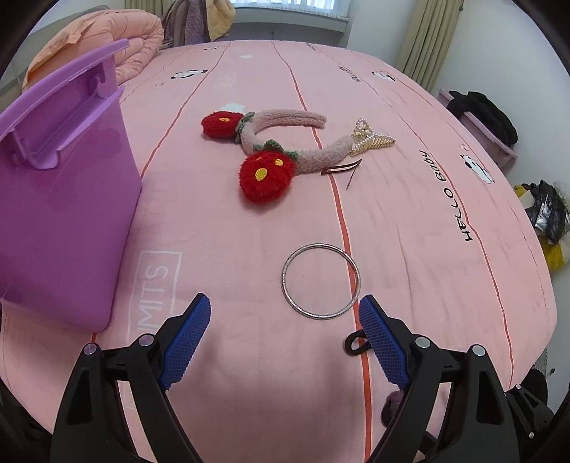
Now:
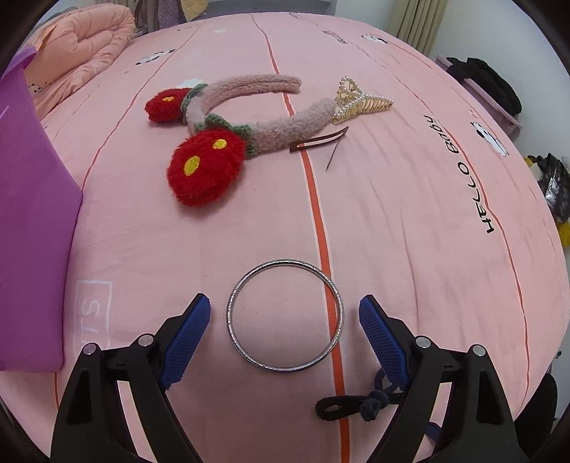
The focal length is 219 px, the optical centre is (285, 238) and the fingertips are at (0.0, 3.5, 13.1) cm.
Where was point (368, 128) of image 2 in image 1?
[375, 160]
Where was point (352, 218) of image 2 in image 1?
[364, 221]
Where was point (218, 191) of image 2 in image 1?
[277, 194]
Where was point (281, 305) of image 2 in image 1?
[319, 272]
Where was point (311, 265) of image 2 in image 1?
[338, 248]
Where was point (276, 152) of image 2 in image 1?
[312, 173]
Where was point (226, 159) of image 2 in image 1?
[284, 173]
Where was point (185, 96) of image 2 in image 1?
[240, 120]
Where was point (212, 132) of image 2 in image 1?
[273, 153]
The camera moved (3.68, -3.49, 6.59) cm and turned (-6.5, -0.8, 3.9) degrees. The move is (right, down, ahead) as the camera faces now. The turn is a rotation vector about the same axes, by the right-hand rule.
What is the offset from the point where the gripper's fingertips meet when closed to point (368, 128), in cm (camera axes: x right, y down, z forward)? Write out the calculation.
Same point in image 1: (375, 160)
Lens distortion: too large to triangulate
Depth by eye ~ 21.1 cm
Right of the camera ~ 9.4 cm
Down from the camera ~ -12.4 cm
Offset = (right, down, depth) - fingertips = (9.4, -12.4, 21.1) - (0.0, 3.5, 13.1) = (9.4, -15.9, 8.0) cm
If I closed now, would that point be between the fingertips? no
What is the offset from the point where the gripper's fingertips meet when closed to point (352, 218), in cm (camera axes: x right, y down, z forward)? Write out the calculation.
Same point in image 1: (364, 221)
Lens distortion: small
Corrected for the turn = (364, 221) rotated by (6.5, 0.8, -3.9) degrees = (367, 190)
Disparity in y = 190 - 218 = -28 px
Pixels from centre = 190 - 238 = -48 px
Depth = (focal length * move down - pixels from centre * move ahead) / disparity = (219 * (-3.49) - (-48) * 6.59) / (-28) = (-764.31 - (-316.32)) / (-28) = -447.99 / (-28) = 16.0 cm
Right of the camera ~ 5.1 cm
Down from the camera ~ -1.5 cm
Offset = (right, down, depth) - fingertips = (5.1, -1.5, 16.0) - (0.0, 3.5, 13.1) = (5.1, -5.0, 2.9) cm
If I closed now, would that point be between the fingertips? no
